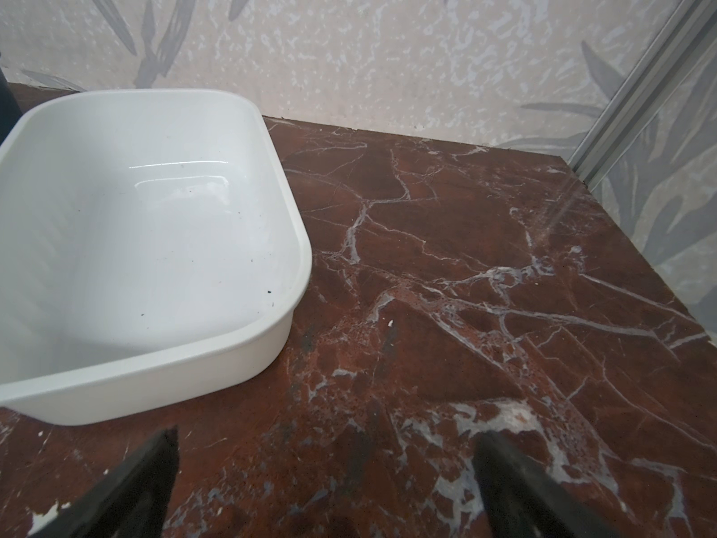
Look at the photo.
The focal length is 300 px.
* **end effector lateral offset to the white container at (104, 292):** 13.9 cm left
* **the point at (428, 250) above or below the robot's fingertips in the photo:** above
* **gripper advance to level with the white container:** 11.1 cm
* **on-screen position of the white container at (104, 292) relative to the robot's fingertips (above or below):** above
